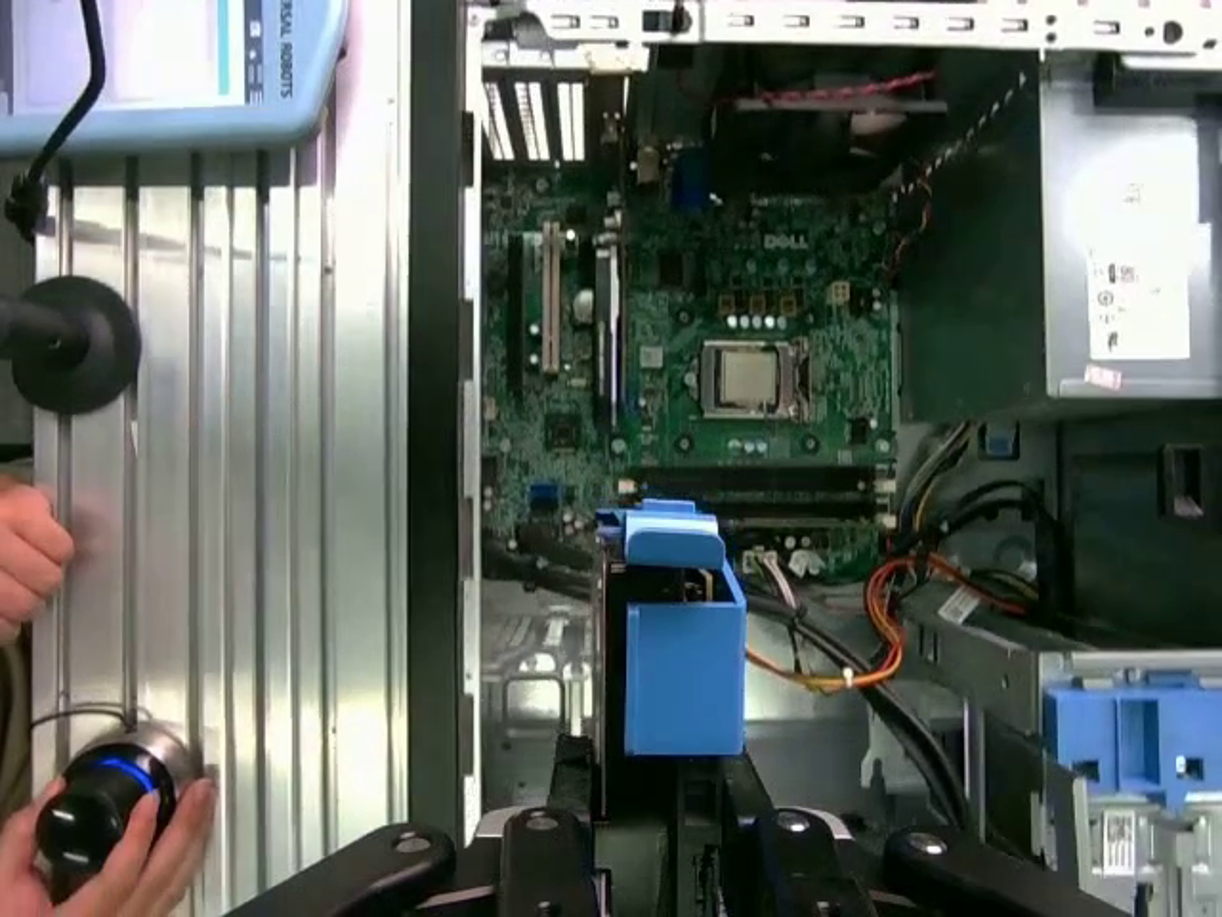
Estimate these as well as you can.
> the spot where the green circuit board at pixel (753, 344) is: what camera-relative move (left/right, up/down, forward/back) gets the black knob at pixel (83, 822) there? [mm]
right: 363 millimetres, up: 260 millimetres, forward: 45 millimetres
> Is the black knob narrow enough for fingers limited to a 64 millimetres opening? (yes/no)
yes
